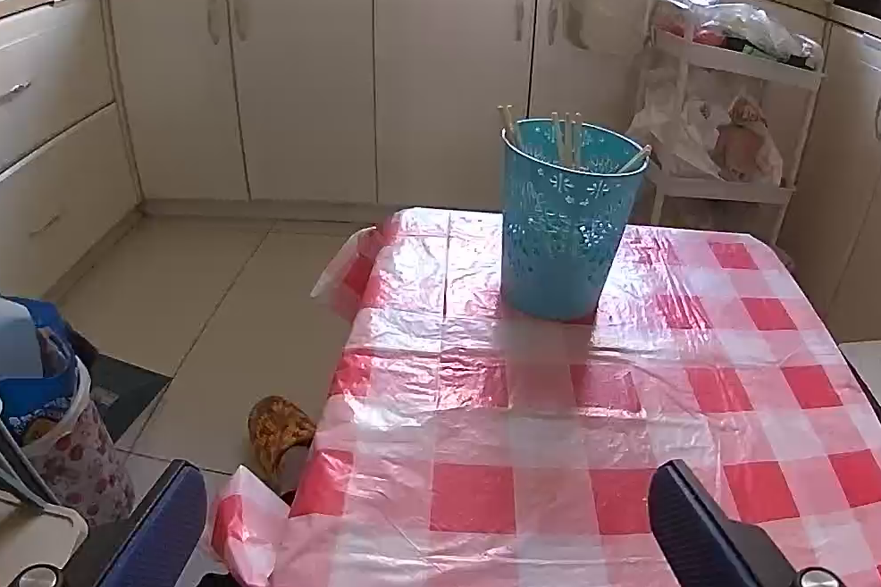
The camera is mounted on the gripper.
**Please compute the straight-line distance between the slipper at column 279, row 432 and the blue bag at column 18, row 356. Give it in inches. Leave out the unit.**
16.4

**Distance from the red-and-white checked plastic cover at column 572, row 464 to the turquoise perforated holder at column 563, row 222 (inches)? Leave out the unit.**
7.5

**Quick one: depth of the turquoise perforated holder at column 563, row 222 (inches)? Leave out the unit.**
17.1

